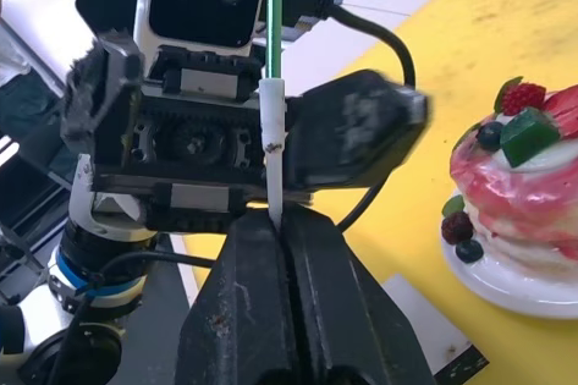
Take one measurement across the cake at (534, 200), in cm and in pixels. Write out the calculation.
Physical size ≈ 9.5 cm
Opposite edges: (534, 84), (534, 276)
Apparent size = 276 - 84 = 192 px
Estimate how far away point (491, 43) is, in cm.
42.0
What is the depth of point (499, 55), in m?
0.402
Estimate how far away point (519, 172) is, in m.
0.218
